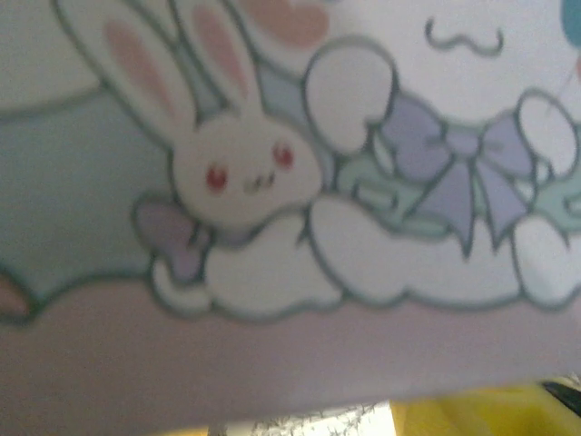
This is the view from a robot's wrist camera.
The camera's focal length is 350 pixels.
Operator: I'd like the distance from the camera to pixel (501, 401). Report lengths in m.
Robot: The depth is 0.059 m.
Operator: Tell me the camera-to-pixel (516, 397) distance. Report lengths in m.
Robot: 0.059 m from the camera.
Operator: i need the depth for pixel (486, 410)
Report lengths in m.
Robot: About 0.059 m.
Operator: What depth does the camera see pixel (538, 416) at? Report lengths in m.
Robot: 0.056 m from the camera.
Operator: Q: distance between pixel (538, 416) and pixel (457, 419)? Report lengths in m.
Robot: Roughly 0.014 m in a straight line.
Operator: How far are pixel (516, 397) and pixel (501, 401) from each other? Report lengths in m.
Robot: Somewhere around 0.003 m.
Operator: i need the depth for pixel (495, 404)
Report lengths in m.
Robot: It's 0.059 m away.
